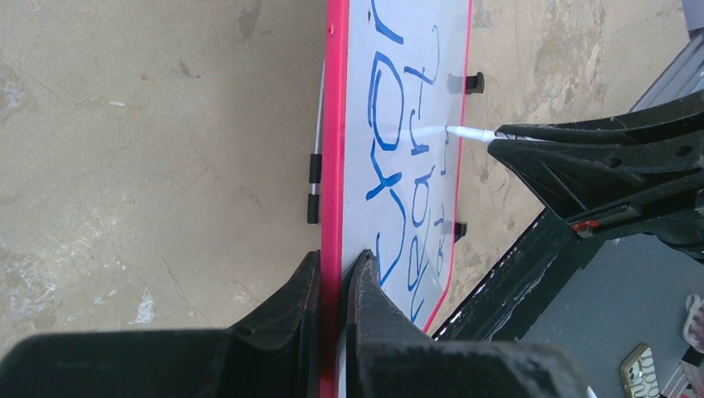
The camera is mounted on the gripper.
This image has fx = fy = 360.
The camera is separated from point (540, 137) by 25.5cm.
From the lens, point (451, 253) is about 35.6cm away.
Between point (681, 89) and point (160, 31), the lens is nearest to point (160, 31).
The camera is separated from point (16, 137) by 23.4cm.
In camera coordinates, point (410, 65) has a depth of 18.1cm.
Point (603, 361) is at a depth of 56.9cm.
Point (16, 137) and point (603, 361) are 77.0cm apart.
